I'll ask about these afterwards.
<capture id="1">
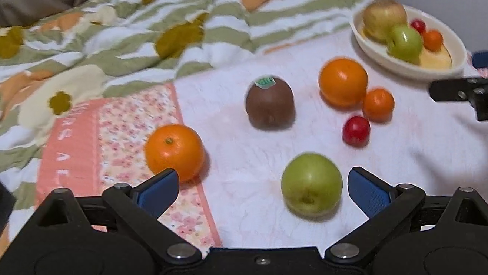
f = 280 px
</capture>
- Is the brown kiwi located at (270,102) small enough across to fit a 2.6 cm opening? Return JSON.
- {"answer": false}
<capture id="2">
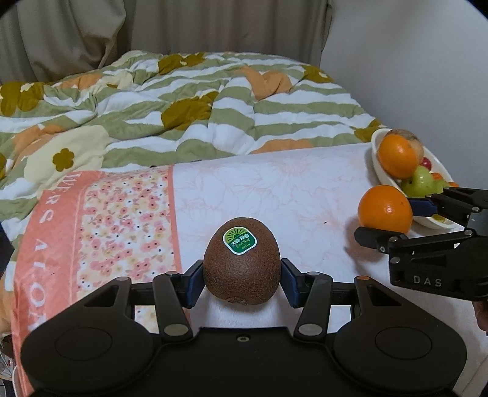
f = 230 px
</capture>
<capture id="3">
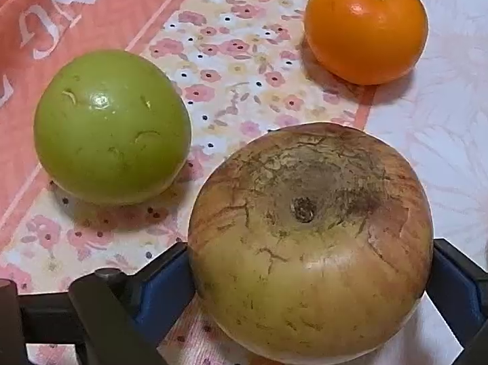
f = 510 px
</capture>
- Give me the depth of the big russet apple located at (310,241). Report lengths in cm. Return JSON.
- {"answer_cm": 11.9}
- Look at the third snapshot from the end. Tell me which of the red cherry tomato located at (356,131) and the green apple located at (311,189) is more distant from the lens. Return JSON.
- {"answer": "red cherry tomato"}
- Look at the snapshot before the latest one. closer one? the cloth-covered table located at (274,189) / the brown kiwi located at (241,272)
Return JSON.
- {"answer": "brown kiwi"}
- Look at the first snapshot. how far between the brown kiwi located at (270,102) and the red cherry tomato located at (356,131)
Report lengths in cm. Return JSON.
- {"answer_cm": 9.2}
